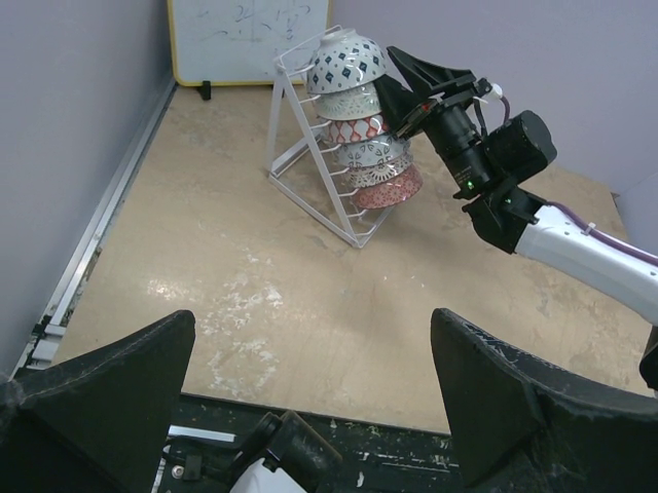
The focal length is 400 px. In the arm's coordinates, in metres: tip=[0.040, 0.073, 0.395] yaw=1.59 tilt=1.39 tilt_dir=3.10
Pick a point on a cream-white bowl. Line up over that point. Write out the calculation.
Cream-white bowl: pixel (348, 61)
Where the gripper would land: (205, 436)
Offset right in the image ≈ 0.084 m
Offset up in the image ≈ 0.409 m
Image right, in the arm's axes = (cos(yaw), sin(yaw)) = (cos(1.59), sin(1.59)) = (-0.019, 1.000)
Image up, in the arm's axes = (-sin(yaw), cos(yaw)) = (-1.000, -0.019)
Move = offset right × image right + offset up × image up = 0.084 × (-0.019, 1.000) + 0.409 × (-1.000, -0.019) = (-0.411, 0.076) m
Target = tip + move = (0.040, 0.073) + (-0.411, 0.076) = (-0.371, 0.149) m
Distance to move = √((-0.411)² + 0.076²) = 0.418 m
Lined up before moving (within 0.02 m)? 0.418 ≥ 0.02, so no
